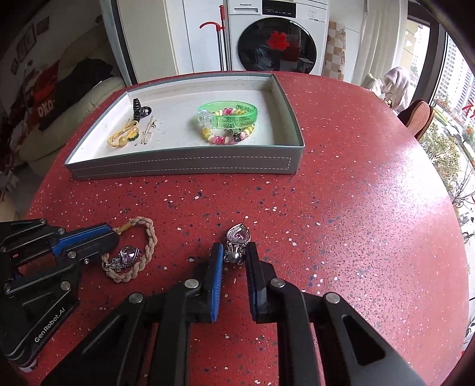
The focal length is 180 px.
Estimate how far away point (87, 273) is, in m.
0.127
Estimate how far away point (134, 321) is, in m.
0.053
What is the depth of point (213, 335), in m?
0.104
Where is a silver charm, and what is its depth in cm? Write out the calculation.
Location: (238, 236)
Edge pixels: (235, 263), (240, 223)
Size in pixels = √((240 − 235)² + (263 − 223)²) = 40 px
True size ≈ 3.1 cm
Depth = focal length × true size ÷ size in pixels = 180 × 3.1 ÷ 40 = 13.9 cm
